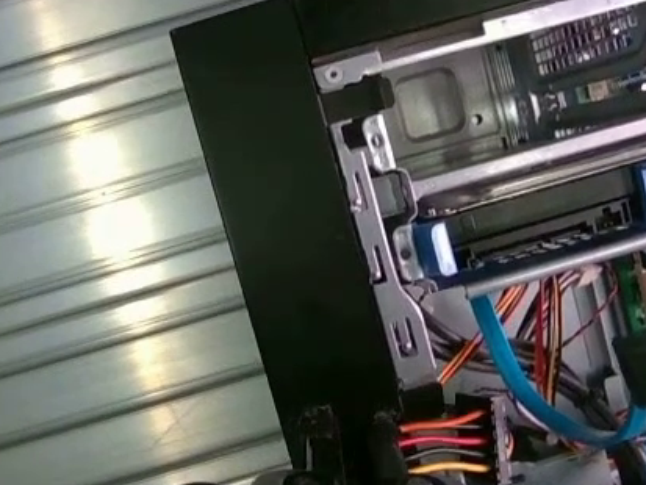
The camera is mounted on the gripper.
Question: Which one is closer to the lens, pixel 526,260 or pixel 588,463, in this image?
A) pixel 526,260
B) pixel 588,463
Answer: A

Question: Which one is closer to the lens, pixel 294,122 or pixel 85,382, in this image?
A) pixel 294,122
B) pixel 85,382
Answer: A

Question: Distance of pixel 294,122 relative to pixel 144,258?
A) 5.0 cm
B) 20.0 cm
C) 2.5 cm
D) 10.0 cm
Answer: B

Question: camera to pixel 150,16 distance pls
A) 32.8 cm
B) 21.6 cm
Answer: A

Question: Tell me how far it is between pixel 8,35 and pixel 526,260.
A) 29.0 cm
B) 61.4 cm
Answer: A

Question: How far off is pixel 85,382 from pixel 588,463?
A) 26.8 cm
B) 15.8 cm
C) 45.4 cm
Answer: A

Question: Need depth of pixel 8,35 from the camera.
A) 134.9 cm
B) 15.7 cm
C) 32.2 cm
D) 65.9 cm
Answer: C

